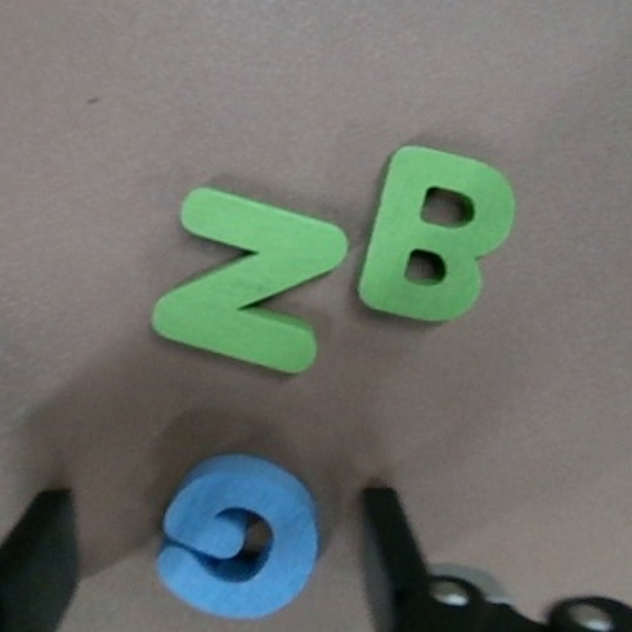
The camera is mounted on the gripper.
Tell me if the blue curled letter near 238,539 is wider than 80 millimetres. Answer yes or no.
no

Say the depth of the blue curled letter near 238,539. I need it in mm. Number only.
143

